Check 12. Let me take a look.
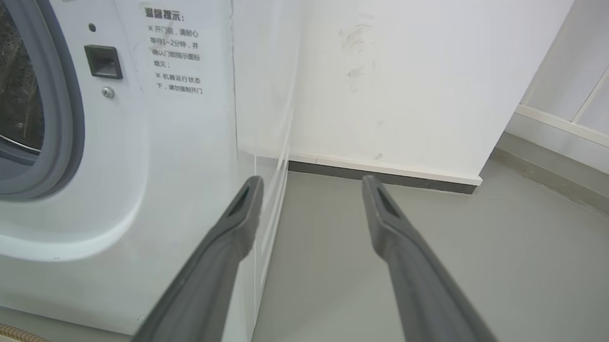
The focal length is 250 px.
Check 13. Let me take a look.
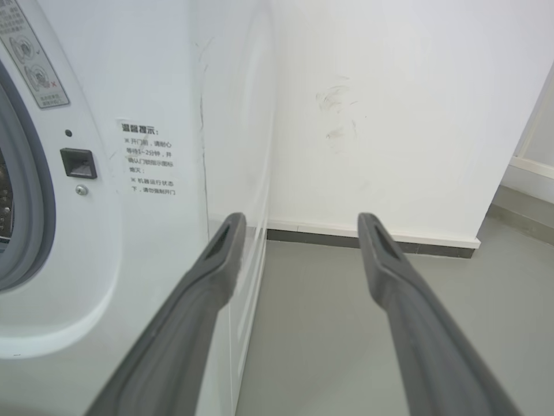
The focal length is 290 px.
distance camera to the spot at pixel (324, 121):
30.5 inches
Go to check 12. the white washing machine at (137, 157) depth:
8.7 inches
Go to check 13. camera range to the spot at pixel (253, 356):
23.7 inches
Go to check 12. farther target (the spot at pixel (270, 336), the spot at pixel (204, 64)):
the spot at pixel (270, 336)
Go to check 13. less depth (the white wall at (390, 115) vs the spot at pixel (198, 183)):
the spot at pixel (198, 183)
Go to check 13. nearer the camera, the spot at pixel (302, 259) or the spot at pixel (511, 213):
the spot at pixel (302, 259)
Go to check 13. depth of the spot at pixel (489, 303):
29.1 inches
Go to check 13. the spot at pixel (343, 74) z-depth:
28.1 inches
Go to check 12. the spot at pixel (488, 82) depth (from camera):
27.8 inches
